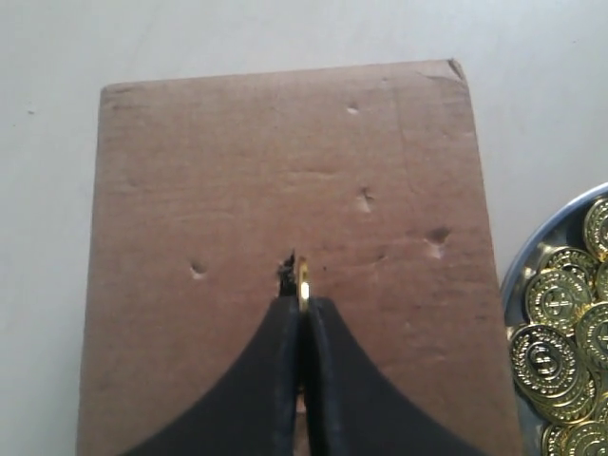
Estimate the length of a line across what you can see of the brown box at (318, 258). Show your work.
True span ≈ 13.4 cm
Opposite edges: (90, 258), (492, 258)
Span in the image = 492 - 90 = 402 px
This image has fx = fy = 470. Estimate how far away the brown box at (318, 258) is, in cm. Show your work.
Distance from the camera = focal length × true span / span in the image = 470 × 13.4 / 402 = 15.7 cm
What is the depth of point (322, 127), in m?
0.167
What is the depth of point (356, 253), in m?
0.154
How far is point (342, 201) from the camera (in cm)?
15.9
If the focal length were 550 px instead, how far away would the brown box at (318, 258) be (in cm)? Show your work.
Distance from the camera = focal length × true span / span in the image = 550 × 13.4 / 402 = 18.3 cm
